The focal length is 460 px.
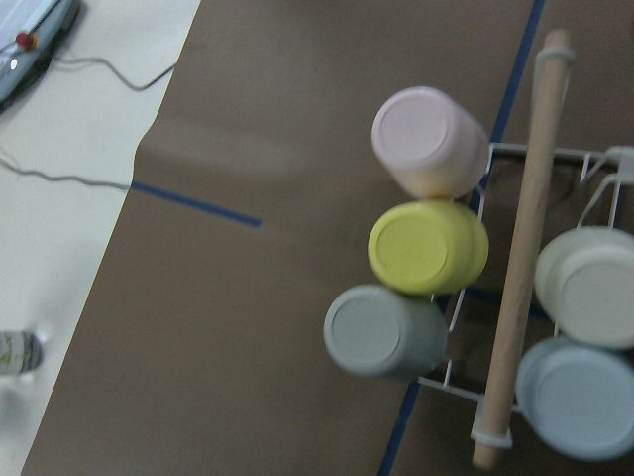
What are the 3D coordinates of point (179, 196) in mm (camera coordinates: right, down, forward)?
(-157, -50, 526)

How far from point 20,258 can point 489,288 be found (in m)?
0.719

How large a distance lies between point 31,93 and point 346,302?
29.17 inches

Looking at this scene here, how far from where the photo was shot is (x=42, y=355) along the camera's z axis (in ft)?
2.323

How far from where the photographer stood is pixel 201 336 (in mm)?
502

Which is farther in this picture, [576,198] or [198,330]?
[198,330]

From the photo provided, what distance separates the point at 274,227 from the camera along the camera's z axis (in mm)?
484

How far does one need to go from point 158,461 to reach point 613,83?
0.582m

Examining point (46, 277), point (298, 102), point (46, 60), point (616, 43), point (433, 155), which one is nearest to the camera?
point (433, 155)

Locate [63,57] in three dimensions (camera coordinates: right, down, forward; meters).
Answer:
(-0.423, -0.306, 0.766)

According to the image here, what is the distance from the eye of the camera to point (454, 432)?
41.1cm

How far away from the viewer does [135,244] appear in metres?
0.541

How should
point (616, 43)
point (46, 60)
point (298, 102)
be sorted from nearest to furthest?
point (616, 43) < point (298, 102) < point (46, 60)

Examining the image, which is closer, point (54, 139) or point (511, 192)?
point (511, 192)

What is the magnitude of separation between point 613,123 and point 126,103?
64.4cm

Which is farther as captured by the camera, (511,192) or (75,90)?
(75,90)

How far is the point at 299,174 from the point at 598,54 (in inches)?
11.41

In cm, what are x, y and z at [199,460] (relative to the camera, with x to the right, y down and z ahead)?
(-12.6, 23.5, 49.1)

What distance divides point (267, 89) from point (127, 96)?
0.326 metres

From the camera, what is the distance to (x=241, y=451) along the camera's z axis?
0.477m

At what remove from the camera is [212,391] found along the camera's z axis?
0.493m

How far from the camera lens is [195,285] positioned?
509 mm

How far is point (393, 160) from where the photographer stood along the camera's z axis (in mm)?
321
